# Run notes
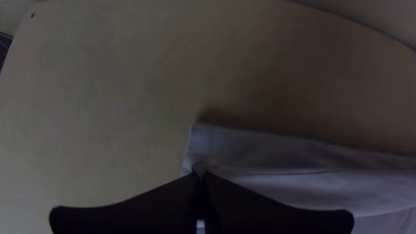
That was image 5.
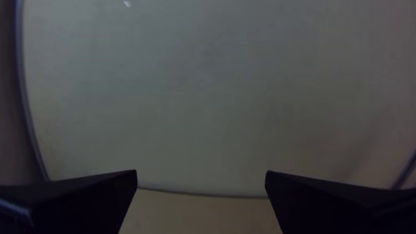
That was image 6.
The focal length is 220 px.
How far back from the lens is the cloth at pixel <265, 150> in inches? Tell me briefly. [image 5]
7.6in or so.
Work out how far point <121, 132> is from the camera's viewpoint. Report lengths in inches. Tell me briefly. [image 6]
The camera is 19.4in from point <121, 132>.
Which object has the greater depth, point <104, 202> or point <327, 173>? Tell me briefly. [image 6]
Point <327, 173> is further away.
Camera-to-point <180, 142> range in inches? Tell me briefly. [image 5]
Close to 7.6in.
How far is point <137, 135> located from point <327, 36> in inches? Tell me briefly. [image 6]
Estimated: 20.0in.
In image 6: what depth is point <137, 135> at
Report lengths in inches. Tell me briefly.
Looks like 19.8in.
